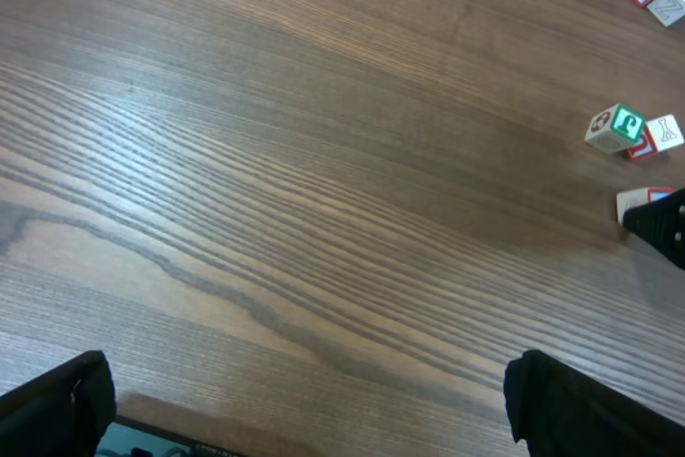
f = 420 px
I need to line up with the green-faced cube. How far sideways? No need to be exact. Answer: 27 cm right.
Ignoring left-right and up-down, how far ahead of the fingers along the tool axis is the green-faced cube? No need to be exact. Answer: Roughly 30 cm.
